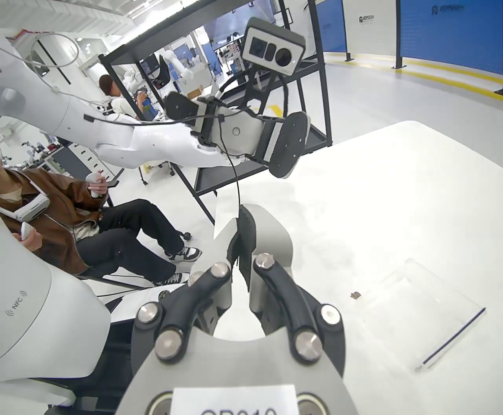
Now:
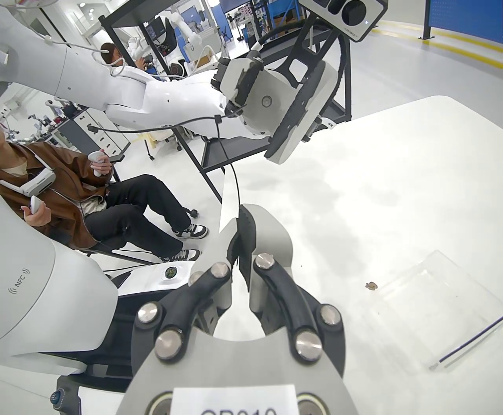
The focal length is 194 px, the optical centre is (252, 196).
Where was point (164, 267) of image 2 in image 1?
[156, 291]
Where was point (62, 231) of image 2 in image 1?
[53, 257]
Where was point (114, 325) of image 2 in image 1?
[106, 354]
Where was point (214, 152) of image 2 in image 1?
[207, 176]
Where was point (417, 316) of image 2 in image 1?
[399, 320]
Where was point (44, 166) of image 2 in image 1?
[39, 192]
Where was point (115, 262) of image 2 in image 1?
[106, 287]
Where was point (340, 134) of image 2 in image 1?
[322, 158]
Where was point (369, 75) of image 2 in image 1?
[348, 103]
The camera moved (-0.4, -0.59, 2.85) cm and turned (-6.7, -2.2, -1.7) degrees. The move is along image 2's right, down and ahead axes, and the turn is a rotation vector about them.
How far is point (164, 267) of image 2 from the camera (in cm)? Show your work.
Same point in image 1: (156, 291)
Lens distortion: small
Corrected for the turn = (156, 291) rotated by (6.7, 2.2, 1.7) degrees = (167, 260)
Disparity in y = 260 - 267 = -7 px, too small to triangulate
Estimated depth ≈ 60.4 cm
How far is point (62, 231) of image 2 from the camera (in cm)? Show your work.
Same point in image 1: (53, 257)
Lens distortion: too large to triangulate
Estimated depth ≈ 66.7 cm
